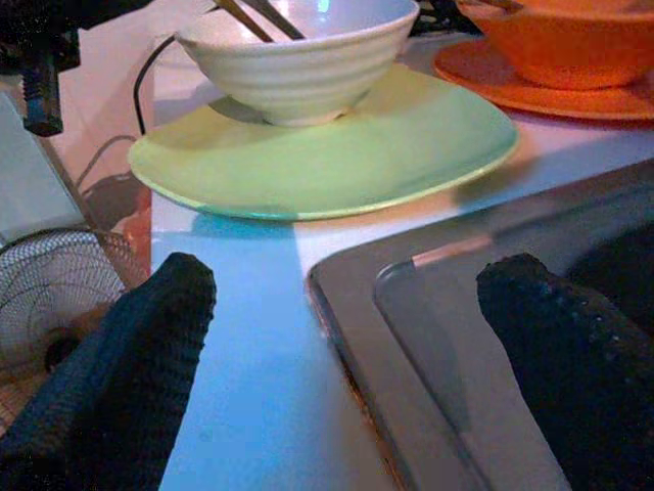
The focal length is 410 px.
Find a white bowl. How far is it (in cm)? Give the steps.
Location: (305, 82)
Opposite edges: (196, 62), (391, 62)
Apparent size = 391 - 196 = 195 px
Real size: about 11.3 cm
Distance = focal length * real size / apparent size = 410 * 11.3 / 195 = 23.8 cm
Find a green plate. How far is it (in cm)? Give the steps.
Location: (421, 135)
Opposite edges: (144, 183), (504, 114)
Apparent size = sqrt((504 - 144)^2 + (183 - 114)^2) = 367 px
Real size: about 20.5 cm
Distance = focal length * real size / apparent size = 410 * 20.5 / 367 = 22.9 cm
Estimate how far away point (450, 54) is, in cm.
34.7
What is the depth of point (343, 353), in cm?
13.5
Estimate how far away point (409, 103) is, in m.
0.28
